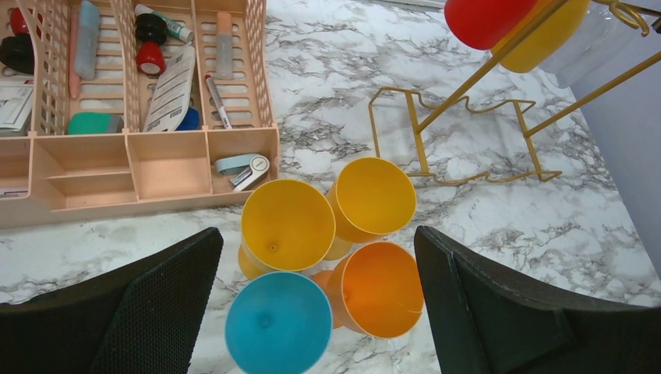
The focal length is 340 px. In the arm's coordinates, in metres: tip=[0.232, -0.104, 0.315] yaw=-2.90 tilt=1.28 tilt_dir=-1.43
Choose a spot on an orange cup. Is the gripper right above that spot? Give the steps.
Orange cup: at (372, 288)
Spot straight below the gripper: (270, 280)
Offset right in the picture ≈ 0.122 m
Offset up in the picture ≈ 0.004 m
Picture right, in the arm's axes = (cos(yaw), sin(yaw)) = (cos(-2.90), sin(-2.90)) = (-0.971, -0.239)
Picture up, in the arm's axes = (-sin(yaw), cos(yaw)) = (0.239, -0.971)
Move = offset right × picture right + offset up × picture up = 0.122 × (-0.971, -0.239) + 0.004 × (0.239, -0.971) = (-0.118, -0.033) m
Target = tip + move = (0.232, -0.104) + (-0.118, -0.033) = (0.114, -0.137) m
Distance to move = √((-0.118)² + (-0.033)²) = 0.123 m
Lined up (within 0.02 m)? 0.123 ≥ 0.02, so no
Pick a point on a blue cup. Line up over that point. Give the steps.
Blue cup: at (278, 326)
Spot straight below the gripper: (270, 280)
Offset right in the picture ≈ 0.023 m
Offset up in the picture ≈ -0.035 m
Picture right, in the arm's axes = (cos(yaw), sin(yaw)) = (cos(-2.90), sin(-2.90)) = (-0.971, -0.239)
Picture up, in the arm's axes = (-sin(yaw), cos(yaw)) = (0.239, -0.971)
Move = offset right × picture right + offset up × picture up = 0.023 × (-0.971, -0.239) + (-0.035) × (0.239, -0.971) = (-0.031, 0.028) m
Target = tip + move = (0.232, -0.104) + (-0.031, 0.028) = (0.201, -0.076) m
Distance to move = √((-0.031)² + 0.028²) = 0.042 m
Lined up before the move (within 0.02 m)? 0.042 ≥ 0.02, so no
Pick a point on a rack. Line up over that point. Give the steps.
Rack: at (134, 171)
Spot straight below the gripper: (270, 280)
Offset right in the picture ≈ -0.144 m
Offset up in the picture ≈ 0.124 m
Picture right, in the arm's axes = (cos(yaw), sin(yaw)) = (cos(-2.90), sin(-2.90)) = (-0.971, -0.239)
Picture up, in the arm's axes = (-sin(yaw), cos(yaw)) = (0.239, -0.971)
Move = offset right × picture right + offset up × picture up = -0.144 × (-0.971, -0.239) + 0.124 × (0.239, -0.971) = (0.169, -0.086) m
Target = tip + move = (0.232, -0.104) + (0.169, -0.086) = (0.401, -0.190) m
Distance to move = √(0.169² + (-0.086)²) = 0.190 m
Lined up before the move (within 0.02 m)? 0.190 ≥ 0.02, so no
